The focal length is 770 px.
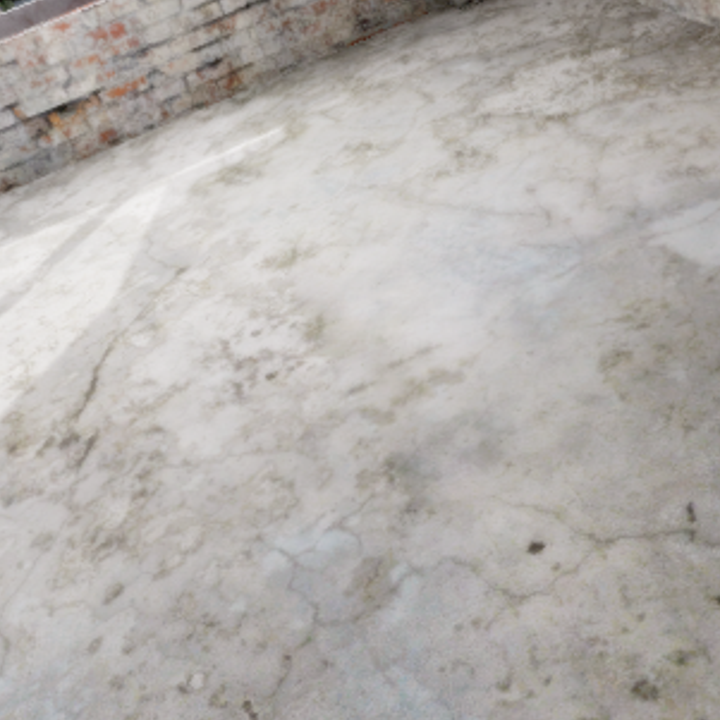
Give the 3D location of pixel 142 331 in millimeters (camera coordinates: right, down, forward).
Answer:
(-867, -97, 3129)

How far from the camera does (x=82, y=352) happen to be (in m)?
3.13

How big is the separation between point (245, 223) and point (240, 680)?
89.9 inches

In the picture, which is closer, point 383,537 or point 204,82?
point 383,537

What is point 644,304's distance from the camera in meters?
2.39

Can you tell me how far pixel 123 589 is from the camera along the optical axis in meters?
2.10

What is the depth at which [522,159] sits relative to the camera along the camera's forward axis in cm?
331

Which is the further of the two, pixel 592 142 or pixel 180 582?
pixel 592 142

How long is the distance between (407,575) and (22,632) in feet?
3.62

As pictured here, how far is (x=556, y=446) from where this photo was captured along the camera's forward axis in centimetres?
206

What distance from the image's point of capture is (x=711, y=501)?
1.79 metres

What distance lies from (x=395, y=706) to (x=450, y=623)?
233mm

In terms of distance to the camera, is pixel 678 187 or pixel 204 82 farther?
pixel 204 82

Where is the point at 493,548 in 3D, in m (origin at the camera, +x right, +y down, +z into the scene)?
(0.34, 0.48, 1.86)

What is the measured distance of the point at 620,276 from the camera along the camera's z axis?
253 centimetres

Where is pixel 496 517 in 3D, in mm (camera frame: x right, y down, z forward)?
(354, 414, 1929)

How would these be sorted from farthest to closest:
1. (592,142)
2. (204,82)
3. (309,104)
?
(204,82), (309,104), (592,142)

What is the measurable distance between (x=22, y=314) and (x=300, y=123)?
1.77 metres

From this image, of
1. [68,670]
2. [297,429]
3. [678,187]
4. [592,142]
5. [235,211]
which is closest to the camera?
[68,670]

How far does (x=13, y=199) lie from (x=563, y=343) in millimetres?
3602

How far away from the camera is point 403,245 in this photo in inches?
120

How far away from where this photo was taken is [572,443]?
204 centimetres

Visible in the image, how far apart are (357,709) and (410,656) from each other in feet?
0.55
